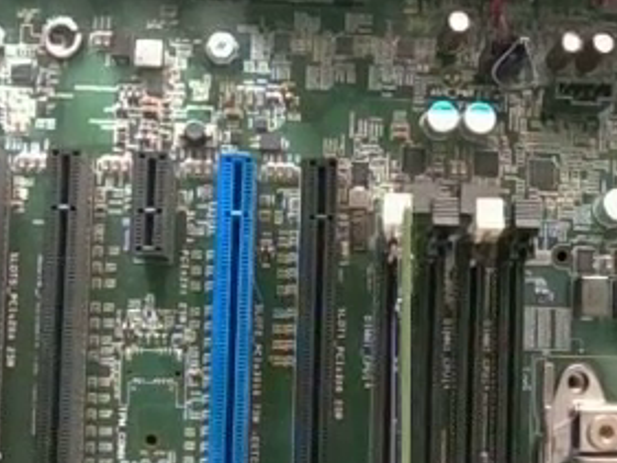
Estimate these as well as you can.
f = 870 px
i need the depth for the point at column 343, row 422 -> 21.3 cm or so.
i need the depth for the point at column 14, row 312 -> 21.6 cm or so.
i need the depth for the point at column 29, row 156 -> 22.2 cm or so.
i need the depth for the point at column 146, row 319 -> 21.6 cm or so.
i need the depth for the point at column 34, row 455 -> 20.7 cm or so.
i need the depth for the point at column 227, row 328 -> 20.8 cm or so.
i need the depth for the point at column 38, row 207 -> Roughly 22.1 cm.
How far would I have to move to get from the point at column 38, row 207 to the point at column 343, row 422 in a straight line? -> It comes to 9.3 cm.
